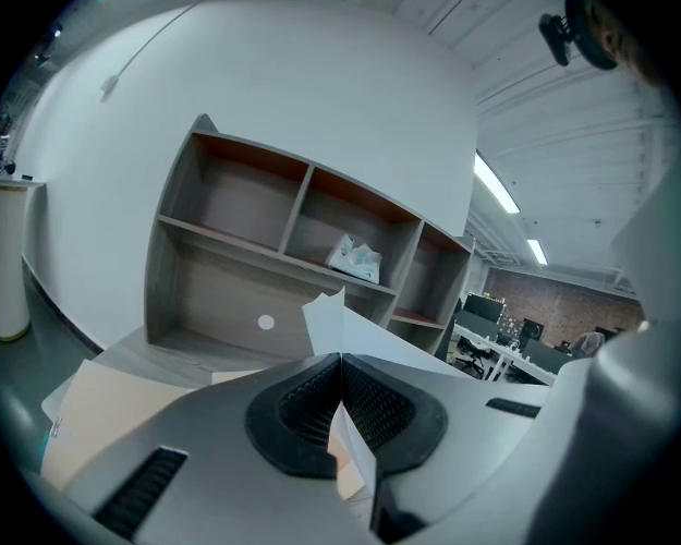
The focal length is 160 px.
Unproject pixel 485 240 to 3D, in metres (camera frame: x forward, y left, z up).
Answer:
(3.218, -3.524, 0.782)

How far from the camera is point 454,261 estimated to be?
53.0 cm

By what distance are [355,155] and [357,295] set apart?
452 millimetres

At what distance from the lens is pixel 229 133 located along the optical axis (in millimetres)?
350

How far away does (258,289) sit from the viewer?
0.45 meters

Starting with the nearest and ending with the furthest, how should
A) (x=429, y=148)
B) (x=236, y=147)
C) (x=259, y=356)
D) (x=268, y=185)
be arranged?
(x=236, y=147)
(x=268, y=185)
(x=259, y=356)
(x=429, y=148)

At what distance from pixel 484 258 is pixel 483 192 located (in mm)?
2652

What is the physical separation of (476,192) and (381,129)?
9.001 feet

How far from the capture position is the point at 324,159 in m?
0.44

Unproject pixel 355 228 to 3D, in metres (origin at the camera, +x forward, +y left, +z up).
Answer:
(0.493, -0.047, 0.136)

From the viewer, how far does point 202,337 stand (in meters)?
0.41

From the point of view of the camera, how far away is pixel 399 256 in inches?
17.77

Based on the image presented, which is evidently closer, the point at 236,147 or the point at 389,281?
the point at 236,147

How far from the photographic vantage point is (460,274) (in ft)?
1.64

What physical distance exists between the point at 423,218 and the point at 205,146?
23.76 inches

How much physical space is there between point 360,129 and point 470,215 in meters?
3.35

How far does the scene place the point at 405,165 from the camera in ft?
1.64

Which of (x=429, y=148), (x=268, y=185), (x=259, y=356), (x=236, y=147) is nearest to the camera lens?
(x=236, y=147)

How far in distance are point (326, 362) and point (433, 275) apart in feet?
2.06

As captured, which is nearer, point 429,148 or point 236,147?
point 236,147

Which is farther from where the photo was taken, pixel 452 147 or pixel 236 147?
pixel 452 147

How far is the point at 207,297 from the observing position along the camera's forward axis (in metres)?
0.41

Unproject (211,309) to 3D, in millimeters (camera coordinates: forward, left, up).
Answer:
(421, 392, -112)
